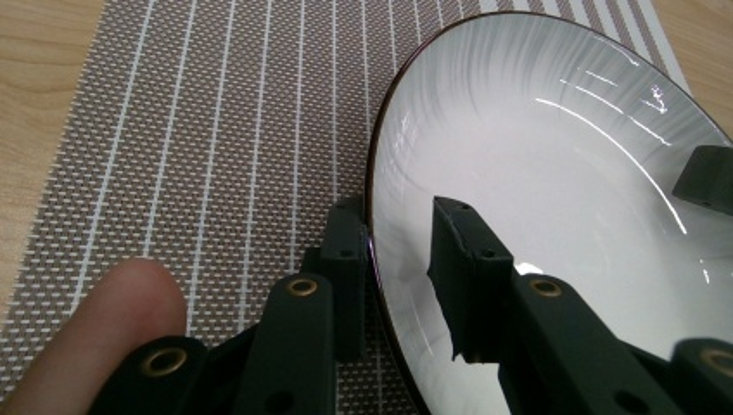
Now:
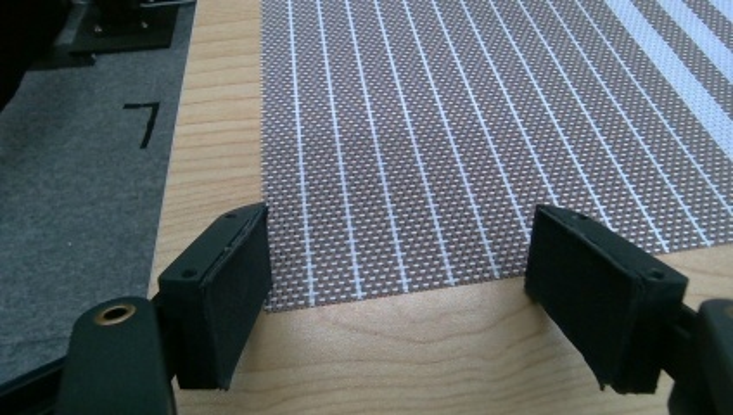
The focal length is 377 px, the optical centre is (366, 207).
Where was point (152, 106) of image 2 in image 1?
out of view
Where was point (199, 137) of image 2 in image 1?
out of view
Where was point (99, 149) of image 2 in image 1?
out of view
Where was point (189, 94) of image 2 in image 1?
out of view
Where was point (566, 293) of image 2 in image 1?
on the gripper
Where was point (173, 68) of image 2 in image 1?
out of view
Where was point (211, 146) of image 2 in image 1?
out of view
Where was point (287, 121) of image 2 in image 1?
out of view
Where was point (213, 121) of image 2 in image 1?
out of view
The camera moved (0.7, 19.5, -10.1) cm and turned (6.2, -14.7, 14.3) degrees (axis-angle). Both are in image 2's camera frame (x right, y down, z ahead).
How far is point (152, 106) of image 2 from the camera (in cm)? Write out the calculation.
In image 1: out of view, so can't triangulate
Depth ≈ 103.9 cm
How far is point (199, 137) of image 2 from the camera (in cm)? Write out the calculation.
In image 1: out of view, so can't triangulate
Depth ≈ 12.9 cm
